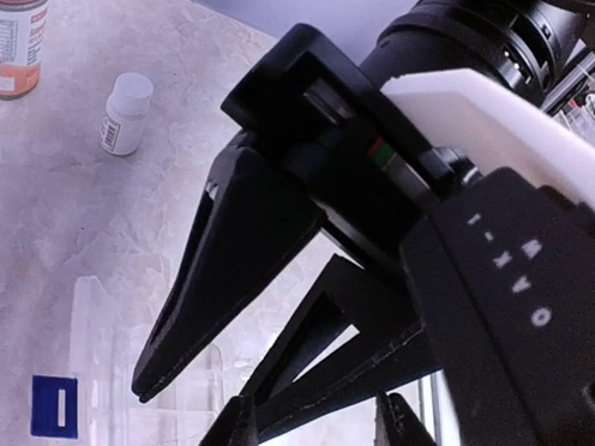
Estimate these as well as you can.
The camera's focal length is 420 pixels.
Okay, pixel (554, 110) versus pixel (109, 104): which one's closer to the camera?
Pixel (109, 104)
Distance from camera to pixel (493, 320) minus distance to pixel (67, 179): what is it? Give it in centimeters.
-22.8cm
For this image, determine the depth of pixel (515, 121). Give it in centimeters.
5.9cm
